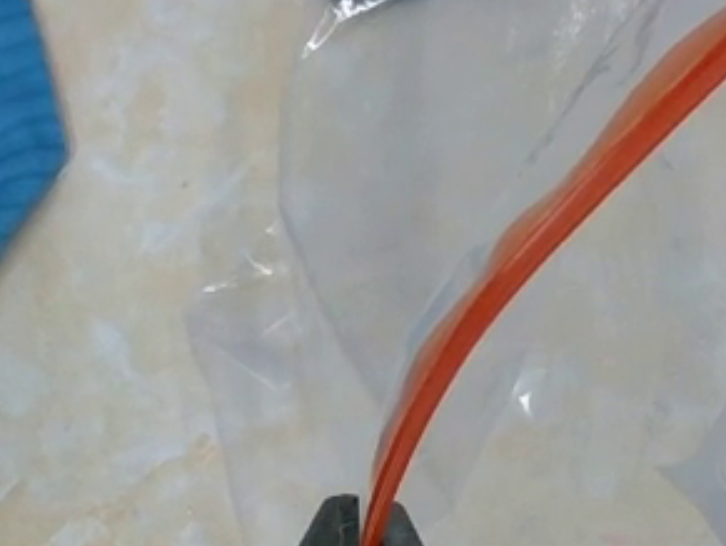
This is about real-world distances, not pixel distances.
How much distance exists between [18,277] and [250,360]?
9.6cm

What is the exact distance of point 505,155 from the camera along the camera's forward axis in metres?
0.373

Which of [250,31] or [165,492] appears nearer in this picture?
[165,492]

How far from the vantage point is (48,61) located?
0.396m

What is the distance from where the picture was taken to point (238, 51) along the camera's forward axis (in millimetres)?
392

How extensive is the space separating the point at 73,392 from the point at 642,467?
0.210 meters

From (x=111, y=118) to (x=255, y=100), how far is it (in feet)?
0.187

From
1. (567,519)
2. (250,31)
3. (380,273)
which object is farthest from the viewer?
(250,31)

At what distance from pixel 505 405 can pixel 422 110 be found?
0.116 metres

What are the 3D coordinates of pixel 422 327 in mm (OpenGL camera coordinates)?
(22, -21, -359)

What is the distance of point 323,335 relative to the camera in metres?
0.361

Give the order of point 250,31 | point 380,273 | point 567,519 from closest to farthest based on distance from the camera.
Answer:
point 567,519 → point 380,273 → point 250,31

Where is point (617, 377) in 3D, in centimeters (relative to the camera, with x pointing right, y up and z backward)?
(9.2, -3.8, -34.9)

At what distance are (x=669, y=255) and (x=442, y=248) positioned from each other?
83 mm

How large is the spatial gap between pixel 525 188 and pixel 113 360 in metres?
0.166

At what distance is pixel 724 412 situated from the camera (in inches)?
13.50

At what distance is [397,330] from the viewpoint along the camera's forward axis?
0.359 metres

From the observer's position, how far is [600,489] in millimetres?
340

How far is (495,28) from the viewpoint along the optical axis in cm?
38.6

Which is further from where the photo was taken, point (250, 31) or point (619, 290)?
point (250, 31)

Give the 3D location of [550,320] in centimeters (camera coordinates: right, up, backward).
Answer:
(6.8, -1.8, -35.6)

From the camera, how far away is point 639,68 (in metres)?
0.373
